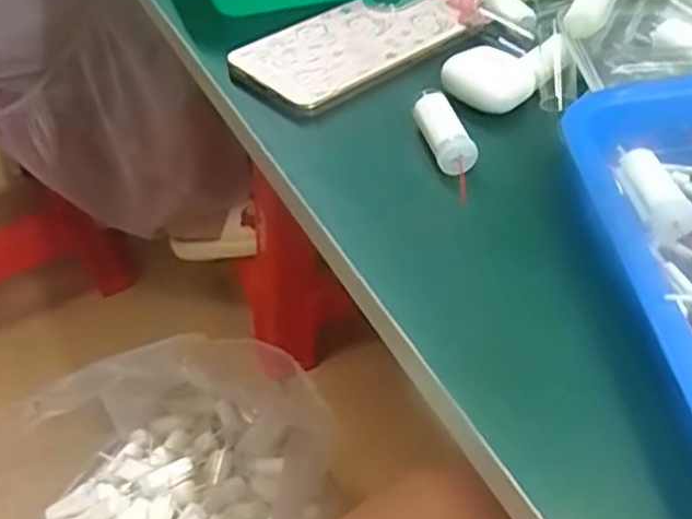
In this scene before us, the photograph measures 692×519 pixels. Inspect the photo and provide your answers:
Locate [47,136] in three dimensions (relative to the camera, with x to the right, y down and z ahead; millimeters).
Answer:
(-397, -164, 1045)

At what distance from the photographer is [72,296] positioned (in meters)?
1.326

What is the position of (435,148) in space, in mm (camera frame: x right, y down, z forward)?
(47, -58, 395)

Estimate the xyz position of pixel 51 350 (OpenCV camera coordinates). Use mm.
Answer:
(-443, 138, 1168)

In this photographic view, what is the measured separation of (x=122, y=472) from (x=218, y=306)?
60.7 cm

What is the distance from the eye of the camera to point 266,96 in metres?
0.446

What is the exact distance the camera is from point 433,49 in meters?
0.489

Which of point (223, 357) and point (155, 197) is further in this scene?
point (155, 197)

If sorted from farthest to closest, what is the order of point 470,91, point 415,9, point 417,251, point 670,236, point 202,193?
point 202,193, point 415,9, point 470,91, point 417,251, point 670,236

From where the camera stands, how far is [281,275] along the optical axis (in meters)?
1.195

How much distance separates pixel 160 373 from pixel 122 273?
0.623 metres

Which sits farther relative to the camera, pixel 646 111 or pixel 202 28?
pixel 202 28

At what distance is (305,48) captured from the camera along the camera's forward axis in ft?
1.567

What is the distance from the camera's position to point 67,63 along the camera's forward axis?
950mm

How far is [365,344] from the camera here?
3.996ft

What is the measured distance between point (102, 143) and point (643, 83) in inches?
32.30

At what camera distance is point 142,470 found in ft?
2.274

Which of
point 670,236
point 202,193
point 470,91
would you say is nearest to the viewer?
point 670,236

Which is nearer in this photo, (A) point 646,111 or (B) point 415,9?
(A) point 646,111

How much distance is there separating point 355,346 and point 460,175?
0.844 meters

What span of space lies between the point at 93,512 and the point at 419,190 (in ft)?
1.468

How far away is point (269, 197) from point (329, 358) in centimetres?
29.4

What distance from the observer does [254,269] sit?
1214mm
